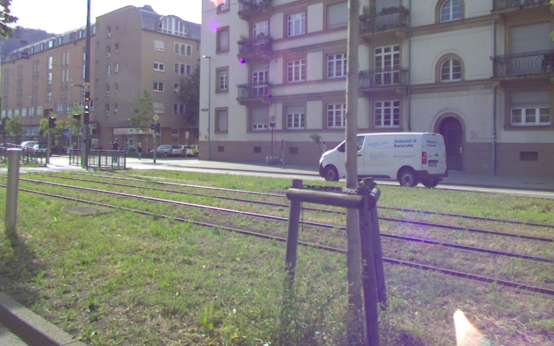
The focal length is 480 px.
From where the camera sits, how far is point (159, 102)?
64.1 meters

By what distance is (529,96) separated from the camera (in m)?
22.2

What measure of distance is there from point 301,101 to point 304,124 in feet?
5.11

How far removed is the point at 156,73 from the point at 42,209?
55.6 m

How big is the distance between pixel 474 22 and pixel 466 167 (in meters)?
11.4

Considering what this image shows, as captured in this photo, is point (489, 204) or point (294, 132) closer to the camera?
point (489, 204)

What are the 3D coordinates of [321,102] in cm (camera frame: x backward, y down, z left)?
(-3085, -444, -292)

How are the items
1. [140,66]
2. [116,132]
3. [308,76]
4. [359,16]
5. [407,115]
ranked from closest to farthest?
[359,16]
[407,115]
[308,76]
[140,66]
[116,132]

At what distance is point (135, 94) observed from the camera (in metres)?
62.9

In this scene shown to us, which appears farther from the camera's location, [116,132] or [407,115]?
[116,132]

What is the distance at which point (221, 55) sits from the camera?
37.7m

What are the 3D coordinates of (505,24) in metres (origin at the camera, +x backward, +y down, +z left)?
(-22.57, -7.06, -11.23)

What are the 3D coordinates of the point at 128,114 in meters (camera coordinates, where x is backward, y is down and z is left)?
(-64.04, -7.58, 19.76)

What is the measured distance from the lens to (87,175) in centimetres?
2284

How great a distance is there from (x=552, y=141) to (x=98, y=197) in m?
19.4

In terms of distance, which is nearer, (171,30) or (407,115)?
(407,115)

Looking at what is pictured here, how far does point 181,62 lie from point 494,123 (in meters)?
50.9

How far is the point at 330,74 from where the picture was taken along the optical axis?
30943 millimetres

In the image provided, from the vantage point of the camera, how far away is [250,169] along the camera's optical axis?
30713mm

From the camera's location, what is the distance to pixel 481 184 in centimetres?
1965

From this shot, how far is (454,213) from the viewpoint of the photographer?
1073 cm

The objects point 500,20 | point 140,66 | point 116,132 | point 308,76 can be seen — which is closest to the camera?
point 500,20

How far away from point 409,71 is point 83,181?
1758cm
